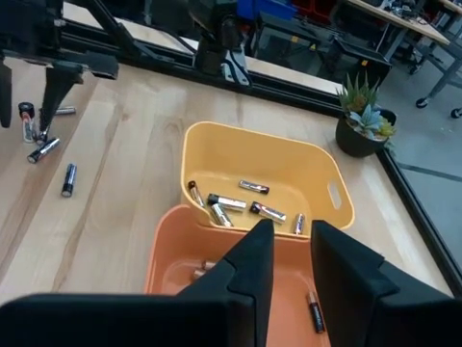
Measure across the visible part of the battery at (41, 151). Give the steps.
Real size ≈ 4.4 cm
Endpoints: (29, 161), (59, 139)
Apparent size = sqrt((59 - 29)^2 + (161 - 139)^2) = 37 px
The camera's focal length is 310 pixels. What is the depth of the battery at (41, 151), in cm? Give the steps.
Depth = focal length * real size / apparent size = 310 * 4.4 / 37 = 36.9 cm
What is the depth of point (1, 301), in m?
0.250
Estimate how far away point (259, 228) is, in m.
0.096
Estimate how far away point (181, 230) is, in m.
0.299
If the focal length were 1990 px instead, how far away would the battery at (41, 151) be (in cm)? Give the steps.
Depth = focal length * real size / apparent size = 1990 * 4.4 / 37 = 236.6 cm
